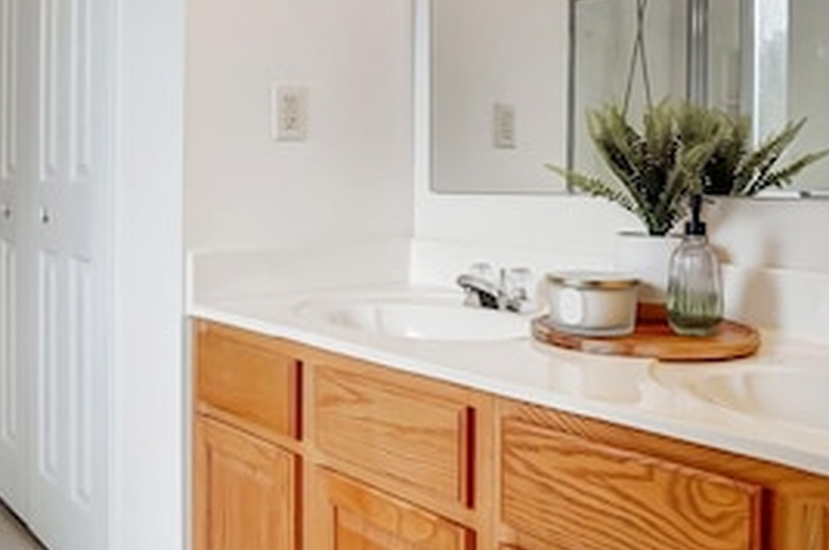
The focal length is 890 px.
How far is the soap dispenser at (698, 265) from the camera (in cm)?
126.7
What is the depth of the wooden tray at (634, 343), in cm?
122.1
